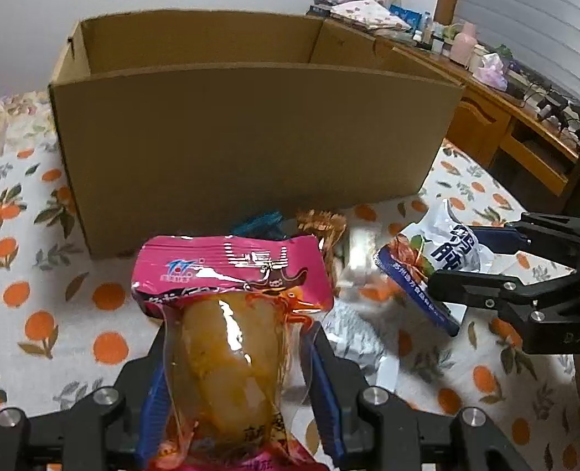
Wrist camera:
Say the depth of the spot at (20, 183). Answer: Looks like 23.3cm.
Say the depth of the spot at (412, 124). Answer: Looks like 24.8cm.
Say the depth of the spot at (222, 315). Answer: Looks like 10.2cm.
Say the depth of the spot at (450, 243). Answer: Looks like 19.3cm.
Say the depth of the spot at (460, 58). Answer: Looks like 140.9cm.
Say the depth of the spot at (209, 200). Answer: Looks like 20.8cm.
